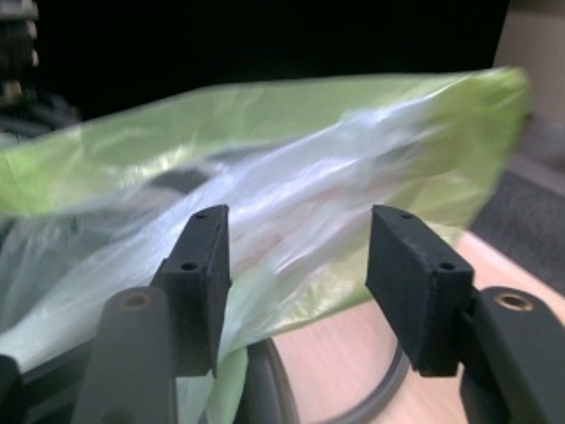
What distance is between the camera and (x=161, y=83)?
119.8cm

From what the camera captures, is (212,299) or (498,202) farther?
(498,202)

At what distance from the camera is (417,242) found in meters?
0.084

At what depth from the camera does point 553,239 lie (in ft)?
4.311

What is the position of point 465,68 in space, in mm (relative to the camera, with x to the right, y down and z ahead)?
(599, -474, 1282)

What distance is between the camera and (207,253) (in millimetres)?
85

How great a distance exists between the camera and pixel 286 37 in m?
1.352

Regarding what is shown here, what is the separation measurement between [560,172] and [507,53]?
20.50 inches

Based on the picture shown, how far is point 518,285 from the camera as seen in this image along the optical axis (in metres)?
0.435

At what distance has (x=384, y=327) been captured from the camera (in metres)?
0.415

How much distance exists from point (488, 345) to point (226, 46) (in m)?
1.334

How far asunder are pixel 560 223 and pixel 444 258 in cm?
158.9

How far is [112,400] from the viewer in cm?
4.9

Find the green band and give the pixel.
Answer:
(246, 131)

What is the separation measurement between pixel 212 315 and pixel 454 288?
50 mm

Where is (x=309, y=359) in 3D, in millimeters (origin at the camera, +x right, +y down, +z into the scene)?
(28, 152, 397)

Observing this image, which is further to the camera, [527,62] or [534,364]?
[527,62]

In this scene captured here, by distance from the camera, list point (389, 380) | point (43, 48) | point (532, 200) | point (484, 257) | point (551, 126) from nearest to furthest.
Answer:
point (389, 380), point (484, 257), point (43, 48), point (532, 200), point (551, 126)
